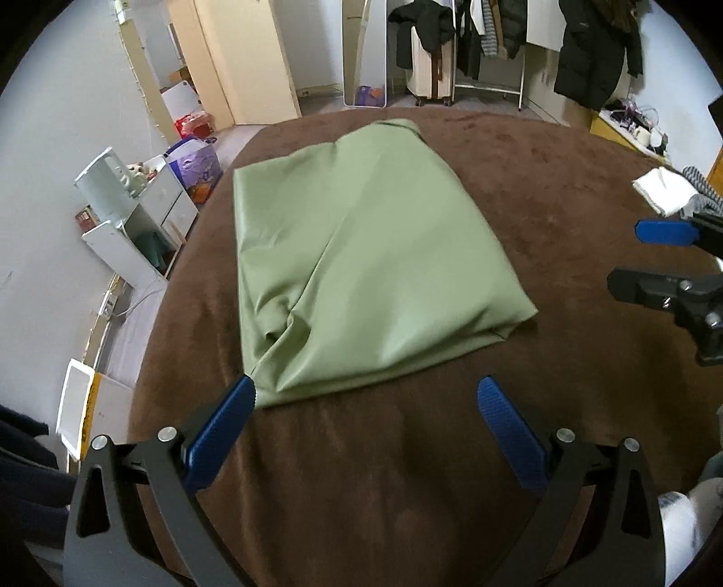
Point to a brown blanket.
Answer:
(497, 190)

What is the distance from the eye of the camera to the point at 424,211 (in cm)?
20.8

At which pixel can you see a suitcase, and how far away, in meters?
(429, 72), 1.330 meters

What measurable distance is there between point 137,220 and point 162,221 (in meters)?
0.119

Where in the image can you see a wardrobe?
(244, 59)

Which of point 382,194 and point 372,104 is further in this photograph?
point 372,104

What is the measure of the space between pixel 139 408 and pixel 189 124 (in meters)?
2.676

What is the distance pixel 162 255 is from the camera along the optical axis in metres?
0.921

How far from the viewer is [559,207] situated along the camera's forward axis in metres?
0.273

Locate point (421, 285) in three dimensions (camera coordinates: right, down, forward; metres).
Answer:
(0.039, -0.009, 0.183)

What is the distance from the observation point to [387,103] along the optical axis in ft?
5.289

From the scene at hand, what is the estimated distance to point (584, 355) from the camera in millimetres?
180

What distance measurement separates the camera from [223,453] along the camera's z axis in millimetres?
73

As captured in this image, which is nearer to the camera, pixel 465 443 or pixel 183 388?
pixel 465 443

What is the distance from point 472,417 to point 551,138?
0.542 meters

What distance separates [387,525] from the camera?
5.49 inches

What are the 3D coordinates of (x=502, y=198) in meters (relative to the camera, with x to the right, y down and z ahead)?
(0.167, -0.121, 0.289)

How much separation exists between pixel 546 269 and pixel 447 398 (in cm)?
16.3

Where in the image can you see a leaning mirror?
(366, 54)

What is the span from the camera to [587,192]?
285 mm

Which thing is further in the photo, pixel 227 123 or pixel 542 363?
pixel 227 123
